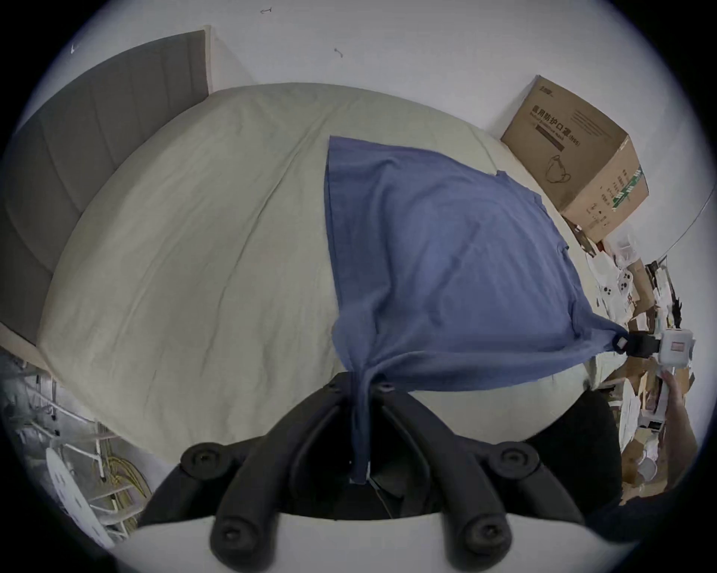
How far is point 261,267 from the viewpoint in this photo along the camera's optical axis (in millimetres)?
210

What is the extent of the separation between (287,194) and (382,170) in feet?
0.527

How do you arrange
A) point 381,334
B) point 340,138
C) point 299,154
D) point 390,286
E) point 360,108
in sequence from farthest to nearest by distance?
point 360,108 → point 340,138 → point 299,154 → point 390,286 → point 381,334

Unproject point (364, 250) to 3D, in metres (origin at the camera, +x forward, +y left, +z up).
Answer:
(0.242, -0.007, 0.043)

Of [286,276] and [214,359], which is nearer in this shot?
[214,359]

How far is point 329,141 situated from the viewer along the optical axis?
34.9cm

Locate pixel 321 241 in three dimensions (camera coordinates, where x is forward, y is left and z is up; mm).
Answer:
(238, 43, 53)

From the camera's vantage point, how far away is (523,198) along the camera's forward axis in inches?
16.86

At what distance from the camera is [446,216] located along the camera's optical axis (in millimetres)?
296

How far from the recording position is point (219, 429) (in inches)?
5.27

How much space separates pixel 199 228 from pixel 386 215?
0.247 meters

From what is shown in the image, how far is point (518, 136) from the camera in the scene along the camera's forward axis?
69.4cm

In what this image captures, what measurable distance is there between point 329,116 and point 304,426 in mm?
608

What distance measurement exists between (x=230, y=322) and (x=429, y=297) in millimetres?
207

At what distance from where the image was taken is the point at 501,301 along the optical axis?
24.8 cm

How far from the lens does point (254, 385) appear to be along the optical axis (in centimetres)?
16.0

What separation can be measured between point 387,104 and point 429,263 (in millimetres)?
713

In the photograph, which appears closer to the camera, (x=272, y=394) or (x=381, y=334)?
(x=272, y=394)

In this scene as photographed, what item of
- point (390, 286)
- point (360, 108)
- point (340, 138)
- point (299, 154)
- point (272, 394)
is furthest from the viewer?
point (360, 108)

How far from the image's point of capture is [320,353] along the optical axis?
0.185 metres

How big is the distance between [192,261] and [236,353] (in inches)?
4.88

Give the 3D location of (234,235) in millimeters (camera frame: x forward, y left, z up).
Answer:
(220, 148, 61)
